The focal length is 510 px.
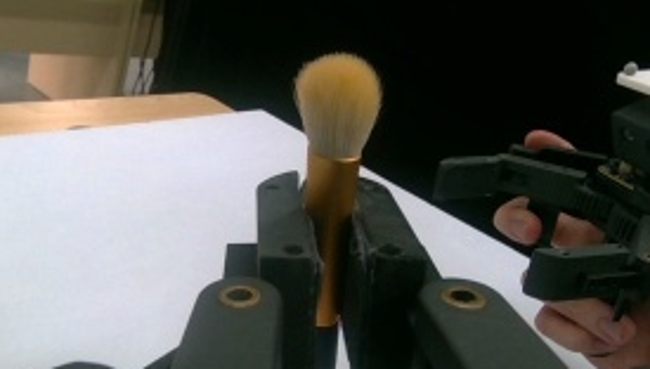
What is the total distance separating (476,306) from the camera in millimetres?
75

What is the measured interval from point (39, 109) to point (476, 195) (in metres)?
0.418

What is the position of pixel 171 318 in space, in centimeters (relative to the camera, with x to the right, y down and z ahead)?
(-8.6, 7.5, 27.7)

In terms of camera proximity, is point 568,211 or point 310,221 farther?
point 568,211

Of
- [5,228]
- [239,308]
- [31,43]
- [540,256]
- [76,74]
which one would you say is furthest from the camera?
[76,74]

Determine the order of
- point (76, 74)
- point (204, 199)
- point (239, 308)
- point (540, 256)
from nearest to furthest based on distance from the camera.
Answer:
point (239, 308), point (540, 256), point (204, 199), point (76, 74)

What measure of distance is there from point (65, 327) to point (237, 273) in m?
0.203

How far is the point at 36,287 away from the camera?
258 mm

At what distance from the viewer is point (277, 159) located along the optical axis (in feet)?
1.758

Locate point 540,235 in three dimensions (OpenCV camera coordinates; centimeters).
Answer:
(12.6, 3.1, 31.9)

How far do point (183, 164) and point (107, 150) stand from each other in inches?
2.61

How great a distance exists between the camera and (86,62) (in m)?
1.898

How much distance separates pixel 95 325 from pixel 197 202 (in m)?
0.164

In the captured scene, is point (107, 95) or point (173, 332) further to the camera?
point (107, 95)

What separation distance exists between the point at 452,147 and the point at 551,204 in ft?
3.075

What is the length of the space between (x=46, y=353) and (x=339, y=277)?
19.3 cm

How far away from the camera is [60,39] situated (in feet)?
5.330

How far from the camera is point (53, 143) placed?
1.317 feet

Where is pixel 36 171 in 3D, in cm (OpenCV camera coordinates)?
(-21.2, -1.0, 35.6)

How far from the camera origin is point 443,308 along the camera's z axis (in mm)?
74

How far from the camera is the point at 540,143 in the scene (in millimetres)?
336

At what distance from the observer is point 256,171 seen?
0.495 m

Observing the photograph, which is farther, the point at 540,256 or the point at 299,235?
the point at 540,256
